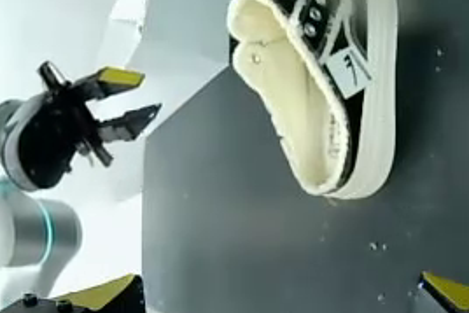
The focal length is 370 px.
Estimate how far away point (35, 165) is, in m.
0.292
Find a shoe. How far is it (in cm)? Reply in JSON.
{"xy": [317, 35], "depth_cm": 26.5}
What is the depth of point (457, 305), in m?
0.080
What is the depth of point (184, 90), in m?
0.606
